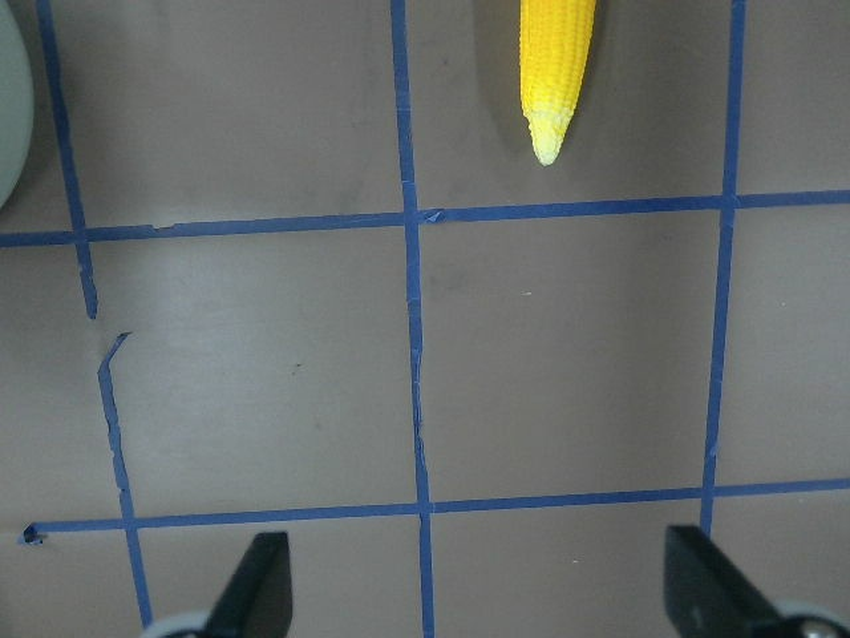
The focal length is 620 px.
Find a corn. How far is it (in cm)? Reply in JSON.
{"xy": [555, 27], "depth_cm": 39.0}
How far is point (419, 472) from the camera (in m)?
0.511
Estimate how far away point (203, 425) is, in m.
0.497
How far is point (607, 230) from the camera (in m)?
0.464
